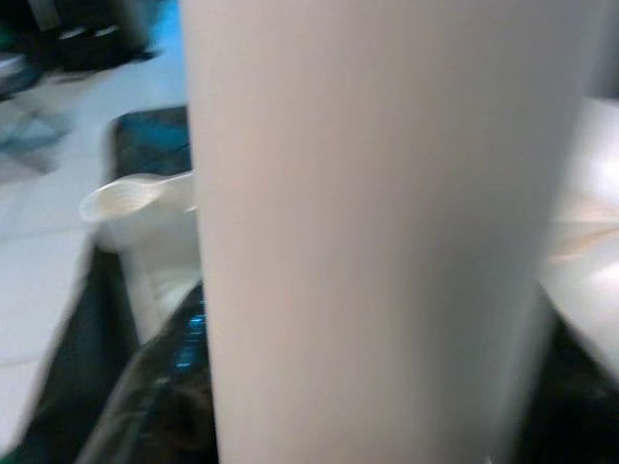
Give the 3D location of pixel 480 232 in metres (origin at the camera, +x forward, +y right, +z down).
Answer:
(0.054, 0.021, 0.000)

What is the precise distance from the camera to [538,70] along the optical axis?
0.155 ft

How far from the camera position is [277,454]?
5.8 cm

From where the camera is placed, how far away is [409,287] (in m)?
0.06

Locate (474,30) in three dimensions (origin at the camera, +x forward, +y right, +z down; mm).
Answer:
(44, 17, -21)

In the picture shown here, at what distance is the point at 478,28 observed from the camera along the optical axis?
0.04 meters

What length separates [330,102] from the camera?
0.05 meters

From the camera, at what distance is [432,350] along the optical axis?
58mm

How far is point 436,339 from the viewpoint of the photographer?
0.188ft

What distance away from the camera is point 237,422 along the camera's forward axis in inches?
2.32

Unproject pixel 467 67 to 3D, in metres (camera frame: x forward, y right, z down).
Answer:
(0.045, 0.017, -0.018)

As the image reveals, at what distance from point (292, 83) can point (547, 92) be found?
2.9 centimetres

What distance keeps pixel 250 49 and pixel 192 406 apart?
46 millimetres

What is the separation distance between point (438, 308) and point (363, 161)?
22 millimetres

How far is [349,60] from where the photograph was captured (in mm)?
45

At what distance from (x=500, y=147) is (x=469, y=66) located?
11 mm
